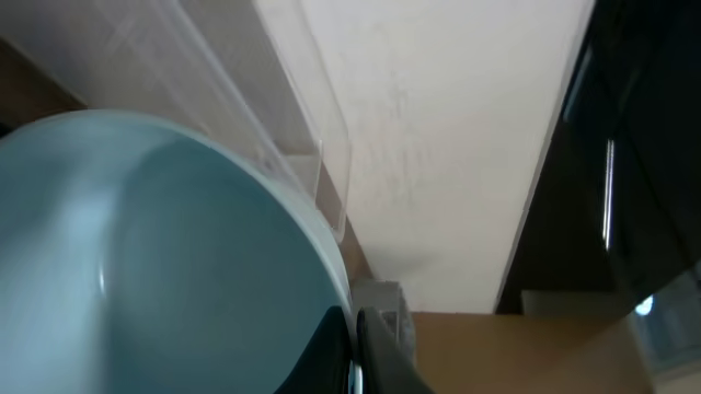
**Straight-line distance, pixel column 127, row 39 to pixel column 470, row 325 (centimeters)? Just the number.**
124.0

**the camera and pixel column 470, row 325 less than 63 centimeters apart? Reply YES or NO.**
NO.

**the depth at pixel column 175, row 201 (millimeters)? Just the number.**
128

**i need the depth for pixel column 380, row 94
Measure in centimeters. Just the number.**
48.6

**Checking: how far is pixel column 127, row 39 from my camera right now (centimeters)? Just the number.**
22.6

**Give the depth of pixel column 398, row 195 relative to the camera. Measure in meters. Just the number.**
0.685

